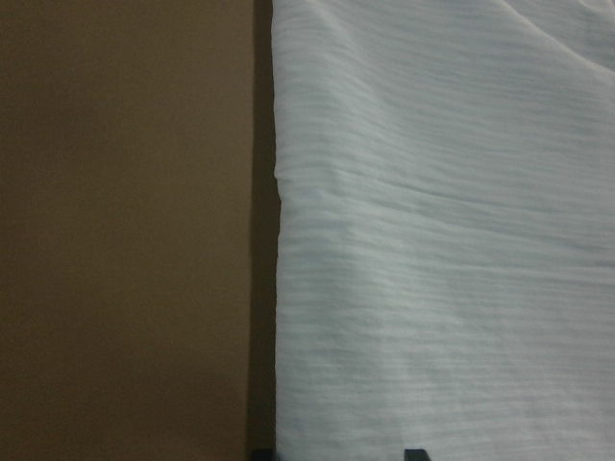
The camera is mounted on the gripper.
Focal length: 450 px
The camera depth at the spot at (532, 327) is 190 mm.
Along the camera's viewing axis, the spot at (252, 141) is 181 mm out.
Out of the spot at (441, 367) and the spot at (534, 287), closest to the camera is the spot at (441, 367).
The distance from the camera to the spot at (125, 225) comes out to 162 mm.
The camera is separated from the spot at (314, 277) by 157 mm.
Going straight from the spot at (314, 277) to the spot at (441, 367) covers 60 mm.
The spot at (263, 59) has a depth from the camera of 191 mm.
